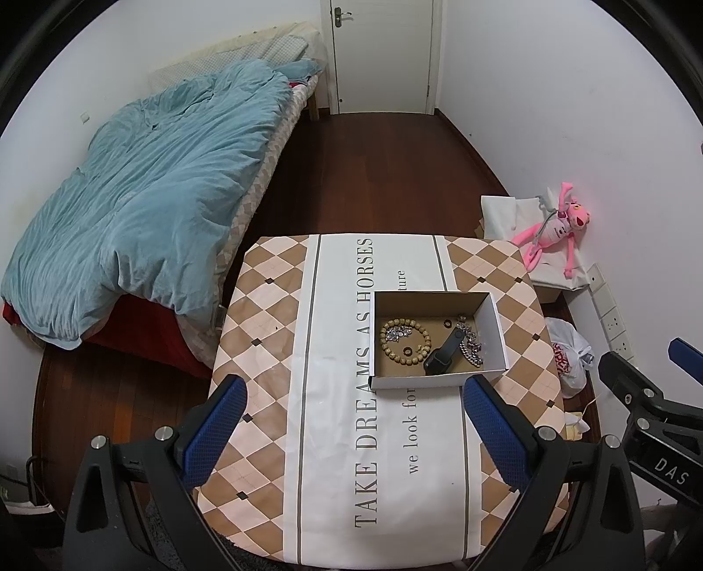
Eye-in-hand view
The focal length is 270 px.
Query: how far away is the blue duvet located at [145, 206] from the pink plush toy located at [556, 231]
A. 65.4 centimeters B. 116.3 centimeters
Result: B.
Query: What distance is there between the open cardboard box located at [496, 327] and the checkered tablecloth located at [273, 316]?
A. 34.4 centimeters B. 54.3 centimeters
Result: A.
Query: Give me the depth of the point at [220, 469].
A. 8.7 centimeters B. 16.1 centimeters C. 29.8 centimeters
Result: C.
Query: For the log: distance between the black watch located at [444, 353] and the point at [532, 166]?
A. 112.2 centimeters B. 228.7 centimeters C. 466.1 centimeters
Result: A.
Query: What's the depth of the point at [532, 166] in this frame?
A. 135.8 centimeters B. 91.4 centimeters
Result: B.
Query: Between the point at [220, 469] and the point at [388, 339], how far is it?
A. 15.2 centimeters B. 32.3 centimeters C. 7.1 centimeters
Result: B.
